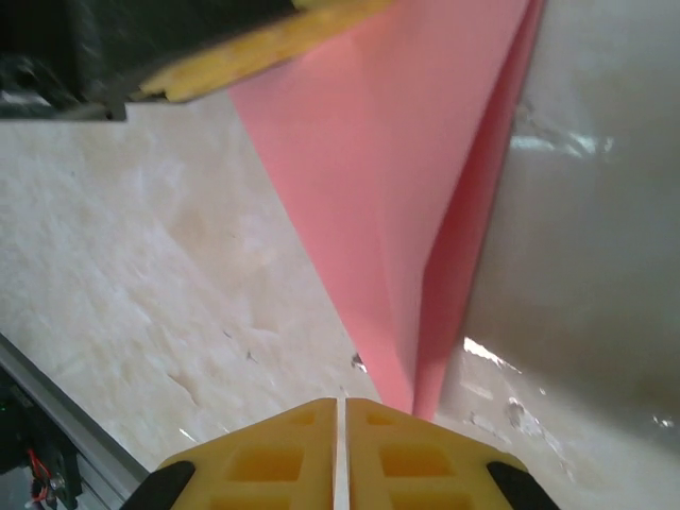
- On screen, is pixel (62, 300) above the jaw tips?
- yes
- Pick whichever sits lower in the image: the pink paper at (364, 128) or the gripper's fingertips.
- the gripper's fingertips
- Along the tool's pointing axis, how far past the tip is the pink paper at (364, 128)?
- 4.8 centimetres
